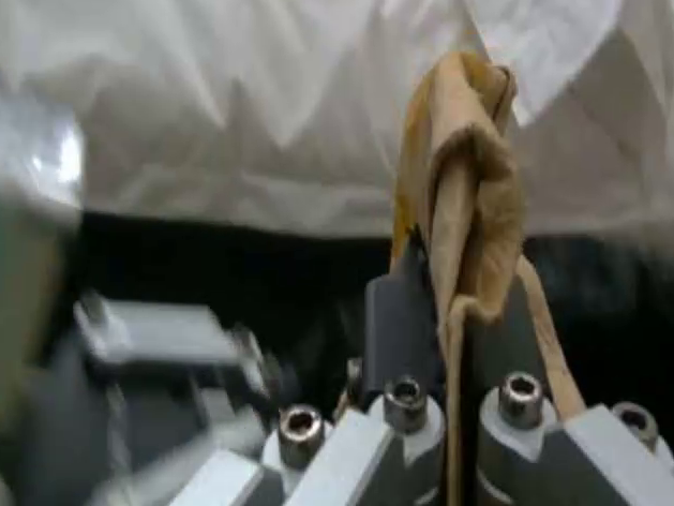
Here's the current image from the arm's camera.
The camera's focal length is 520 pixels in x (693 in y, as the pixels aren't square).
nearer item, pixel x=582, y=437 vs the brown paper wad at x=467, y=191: pixel x=582, y=437
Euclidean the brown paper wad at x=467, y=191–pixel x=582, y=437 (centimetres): 5
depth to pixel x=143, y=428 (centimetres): 14
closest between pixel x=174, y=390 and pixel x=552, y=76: pixel x=174, y=390
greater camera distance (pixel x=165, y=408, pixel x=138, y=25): pixel x=138, y=25
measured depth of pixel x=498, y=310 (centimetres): 10
